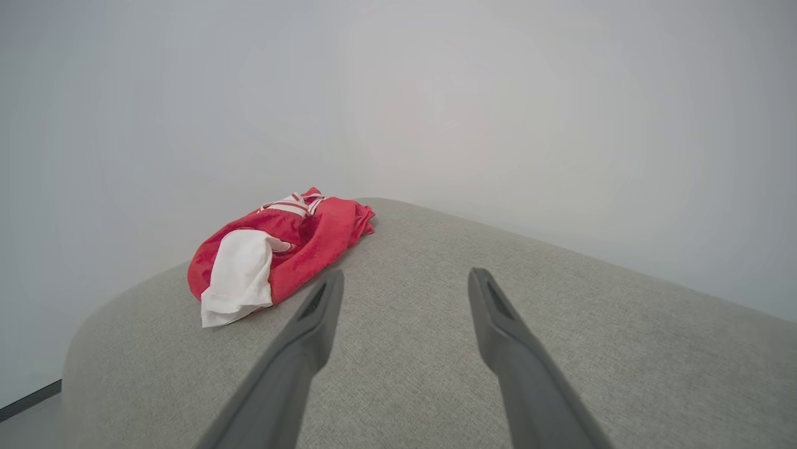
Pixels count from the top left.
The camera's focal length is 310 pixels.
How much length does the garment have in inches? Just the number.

8.7

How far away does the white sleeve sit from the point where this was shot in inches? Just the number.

11.5

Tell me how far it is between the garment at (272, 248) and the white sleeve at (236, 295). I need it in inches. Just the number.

2.4

